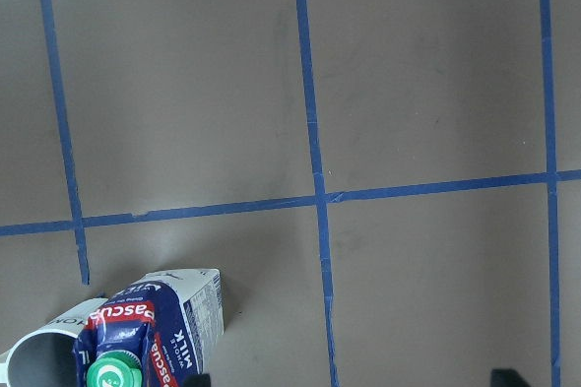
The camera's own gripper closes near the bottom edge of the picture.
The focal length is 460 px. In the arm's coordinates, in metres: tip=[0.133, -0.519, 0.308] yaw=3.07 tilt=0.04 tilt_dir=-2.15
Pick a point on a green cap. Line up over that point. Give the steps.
Green cap: pixel (113, 376)
Where the gripper would land: (322, 254)
Offset right in the picture: about -0.136 m
Offset up in the picture: about -0.046 m
Picture right, in the arm's axes = (cos(yaw), sin(yaw)) = (cos(3.07), sin(3.07)) = (-0.997, 0.072)
Picture up, in the arm's axes = (-sin(yaw), cos(yaw)) = (-0.072, -0.997)
Move = offset right * picture right + offset up * picture up = -0.136 * (-0.997, 0.072) + (-0.046) * (-0.072, -0.997) = (0.139, 0.036) m
Goal = tip + move = (0.133, -0.519) + (0.139, 0.036) = (0.272, -0.483) m
Length of the move = sqrt(0.139^2 + 0.036^2) = 0.144 m
Lined up already (within 0.02 m)? 0.144 >= 0.02, so no
